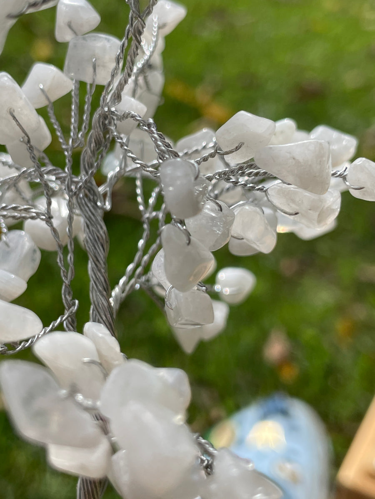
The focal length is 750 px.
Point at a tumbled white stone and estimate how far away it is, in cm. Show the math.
Location: (154, 446)
Endpoints: (127, 403), (178, 483)
Span in the image = √((178 - 127)² + (483 - 403)²) = 95 px
True span ≈ 1.0 cm
Depth = focal length · true span / span in the image = 750 · 1.0 / 95 = 7.9 cm
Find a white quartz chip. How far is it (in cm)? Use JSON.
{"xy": [299, 164], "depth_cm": 9.6}
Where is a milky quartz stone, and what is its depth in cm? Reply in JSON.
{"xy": [144, 389], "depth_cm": 8.2}
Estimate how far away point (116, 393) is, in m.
0.08
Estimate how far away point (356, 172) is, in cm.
10.4
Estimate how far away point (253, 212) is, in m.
0.11
